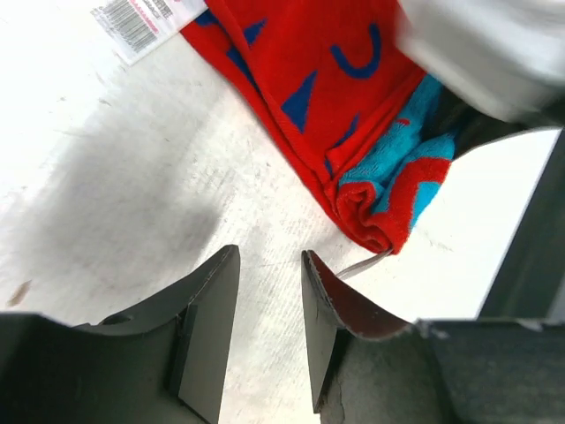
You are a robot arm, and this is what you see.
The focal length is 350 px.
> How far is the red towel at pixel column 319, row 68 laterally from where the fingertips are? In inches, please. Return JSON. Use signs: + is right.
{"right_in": 1.0}
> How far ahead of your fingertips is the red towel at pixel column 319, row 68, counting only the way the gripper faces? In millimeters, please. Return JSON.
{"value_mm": 118}
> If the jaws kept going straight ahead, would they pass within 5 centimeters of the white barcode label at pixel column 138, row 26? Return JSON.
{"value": false}
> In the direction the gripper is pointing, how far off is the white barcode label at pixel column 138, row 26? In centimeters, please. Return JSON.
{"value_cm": 9.1}
